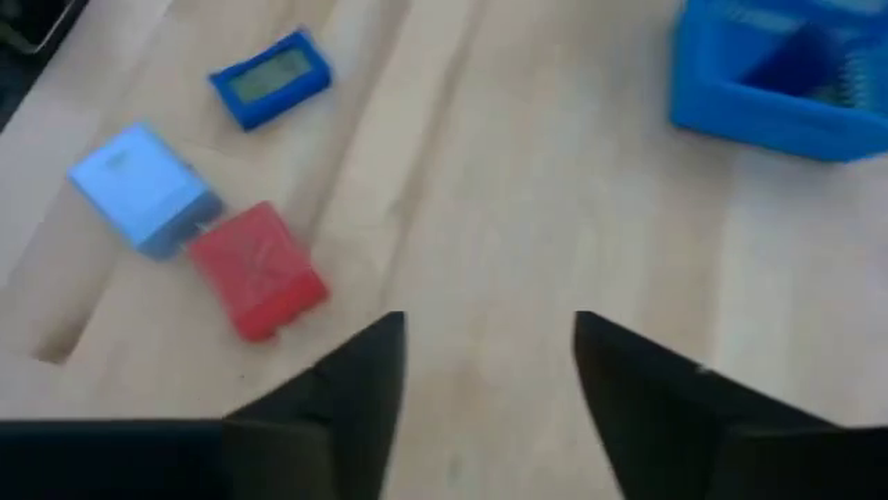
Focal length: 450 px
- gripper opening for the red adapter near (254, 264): 4 centimetres
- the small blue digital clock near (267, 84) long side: 6 centimetres
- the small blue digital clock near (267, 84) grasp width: 4 centimetres
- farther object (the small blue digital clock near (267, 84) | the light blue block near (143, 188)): the small blue digital clock
